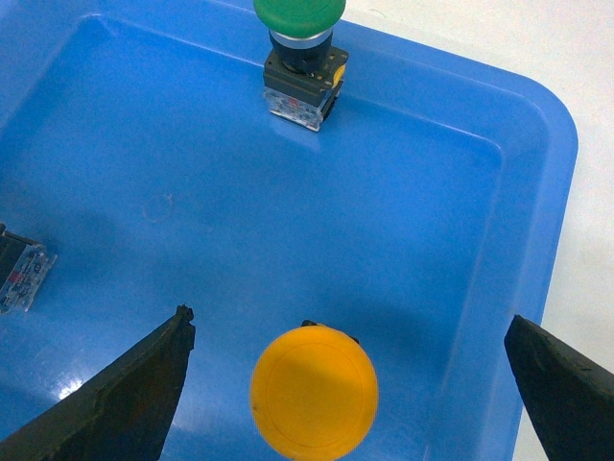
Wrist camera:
I want to touch the yellow cap. How should I move, in my own frame?
=> 9 millimetres to the left, 21 millimetres down, 1 millimetre back
From the wrist camera view, how far is the green button from the fingertips?
=> 123 millimetres
